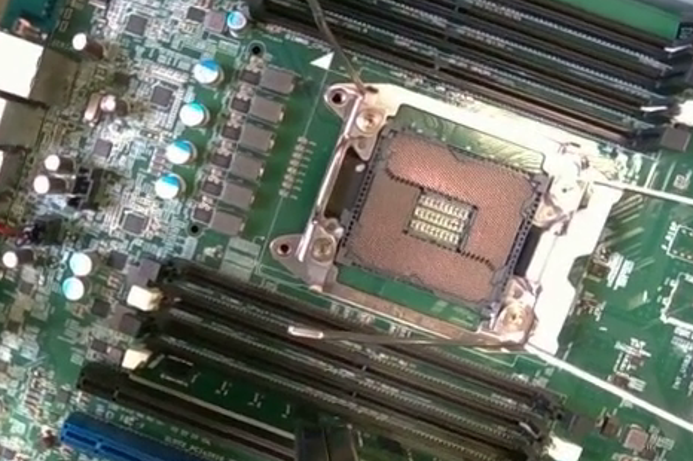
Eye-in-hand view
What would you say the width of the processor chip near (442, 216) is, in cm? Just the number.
5.8
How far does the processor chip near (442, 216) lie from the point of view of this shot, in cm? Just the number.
20.4
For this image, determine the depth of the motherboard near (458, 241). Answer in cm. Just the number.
20.4
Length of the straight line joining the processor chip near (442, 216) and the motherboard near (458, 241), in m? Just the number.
0.010
